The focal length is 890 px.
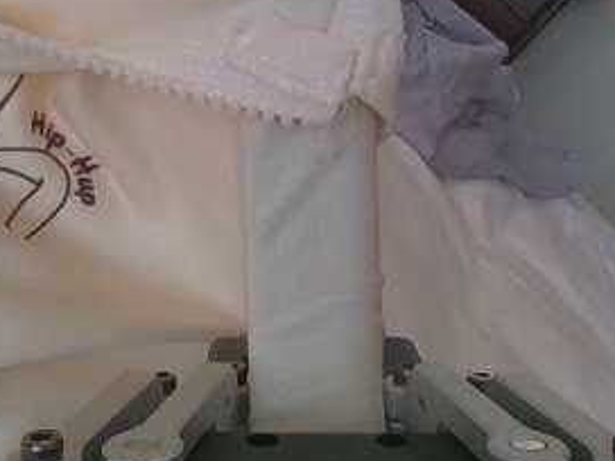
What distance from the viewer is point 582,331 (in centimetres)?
85.1

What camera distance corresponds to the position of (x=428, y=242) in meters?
0.736

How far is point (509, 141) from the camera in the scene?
116.1 centimetres

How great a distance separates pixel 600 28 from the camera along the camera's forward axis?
10.106ft

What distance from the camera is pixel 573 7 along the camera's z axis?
3.087 metres
